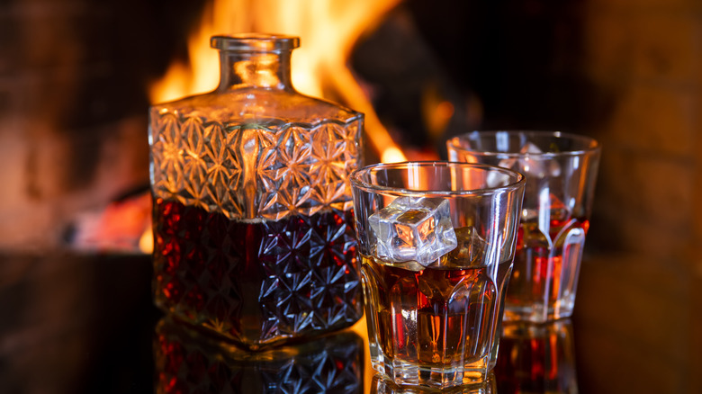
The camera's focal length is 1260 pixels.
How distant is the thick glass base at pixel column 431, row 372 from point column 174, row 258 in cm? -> Approximately 17.6 cm
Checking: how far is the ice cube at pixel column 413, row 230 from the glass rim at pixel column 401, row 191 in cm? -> Approximately 2.0 cm
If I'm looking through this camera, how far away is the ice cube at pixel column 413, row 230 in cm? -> Approximately 59.7 cm
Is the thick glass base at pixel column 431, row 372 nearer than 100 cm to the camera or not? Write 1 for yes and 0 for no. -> 1
